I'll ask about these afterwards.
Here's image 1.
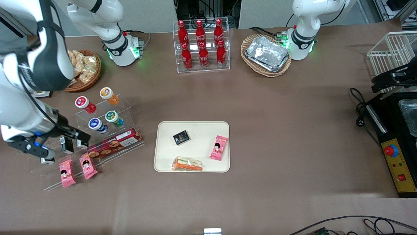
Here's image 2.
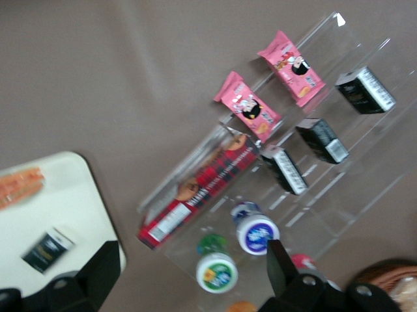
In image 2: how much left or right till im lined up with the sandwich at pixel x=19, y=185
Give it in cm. Left 33.8 cm.
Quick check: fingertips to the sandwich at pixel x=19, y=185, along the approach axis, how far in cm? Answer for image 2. 29.0 cm.
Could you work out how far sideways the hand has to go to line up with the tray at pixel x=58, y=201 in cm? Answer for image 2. Left 29.0 cm.
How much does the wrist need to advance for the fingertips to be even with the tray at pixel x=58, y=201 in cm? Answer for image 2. 32.1 cm.
